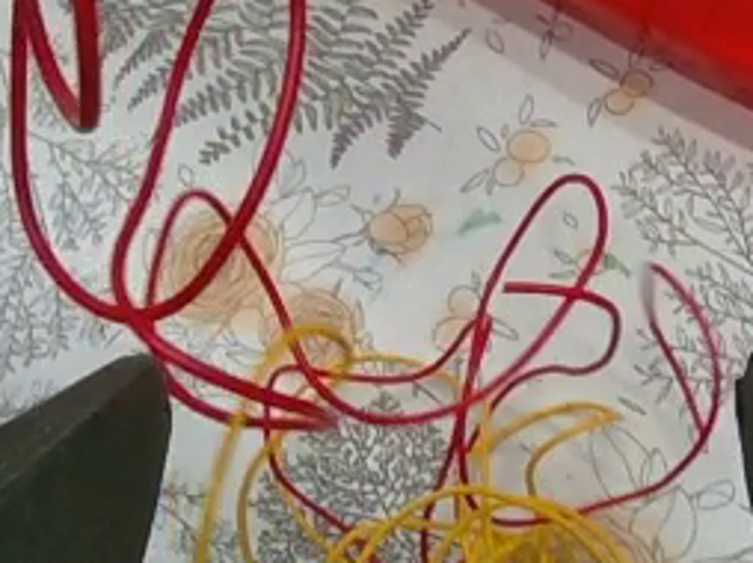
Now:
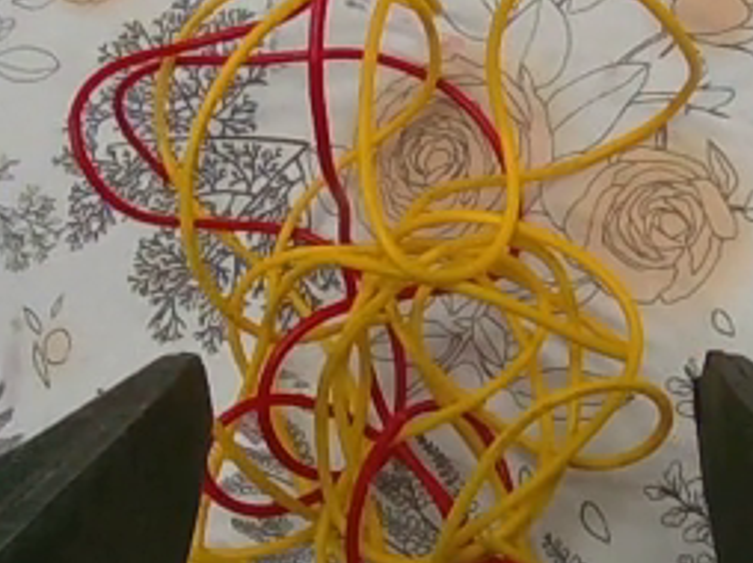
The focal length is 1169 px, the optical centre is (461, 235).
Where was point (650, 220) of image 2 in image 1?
out of view
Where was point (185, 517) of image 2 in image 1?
on the gripper
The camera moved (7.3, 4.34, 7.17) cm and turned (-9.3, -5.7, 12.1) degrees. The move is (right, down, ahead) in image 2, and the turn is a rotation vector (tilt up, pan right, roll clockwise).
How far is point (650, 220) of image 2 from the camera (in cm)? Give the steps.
Match in image 1: out of view, so can't triangulate
Depth ≈ 19.0 cm
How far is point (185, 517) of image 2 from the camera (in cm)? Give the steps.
Match in image 1: it moves with the camera, so can't triangulate
Depth ≈ 13.7 cm
